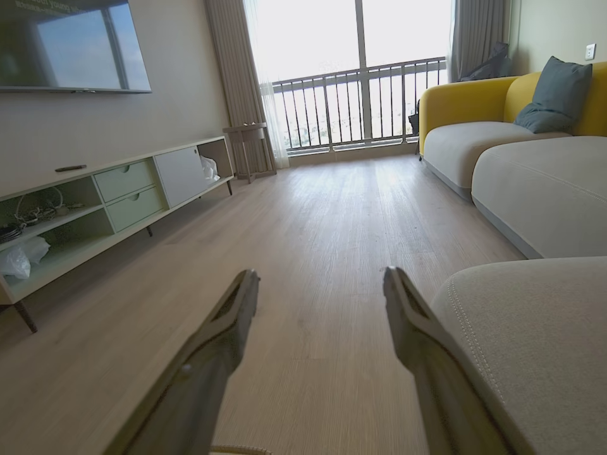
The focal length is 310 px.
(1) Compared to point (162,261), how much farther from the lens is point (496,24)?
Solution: Point (496,24) sits deeper in the scene than point (162,261), by 1.15 meters.
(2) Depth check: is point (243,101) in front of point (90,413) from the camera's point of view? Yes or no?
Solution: No
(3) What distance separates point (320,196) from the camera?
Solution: Point (320,196) is at a depth of 2.21 meters.
